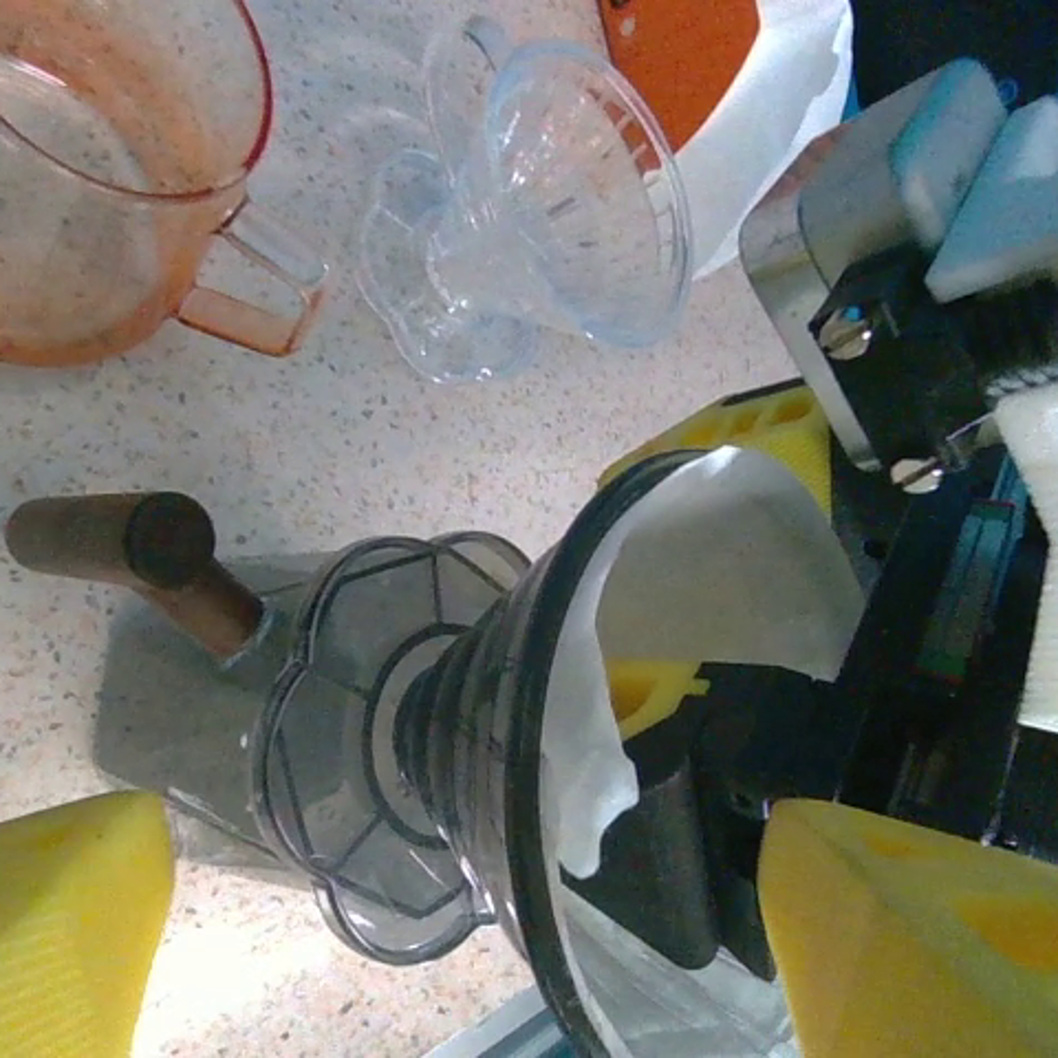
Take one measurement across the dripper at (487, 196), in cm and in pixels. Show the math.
Actual size ≈ 11.8 cm
Edge pixels: (363, 223), (671, 158)
Size in pixels = √((671 - 363)² + (223 - 158)²) = 315 px
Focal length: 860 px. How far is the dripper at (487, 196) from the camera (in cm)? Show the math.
Depth = focal length × actual size / size in pixels = 860 × 11.8 / 315 = 32.2 cm
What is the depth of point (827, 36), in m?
0.391
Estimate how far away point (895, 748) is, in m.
0.118
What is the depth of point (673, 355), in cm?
45.4
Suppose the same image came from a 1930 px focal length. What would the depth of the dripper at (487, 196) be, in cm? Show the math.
Depth = focal length × actual size / size in pixels = 1930 × 11.8 / 315 = 72.3 cm
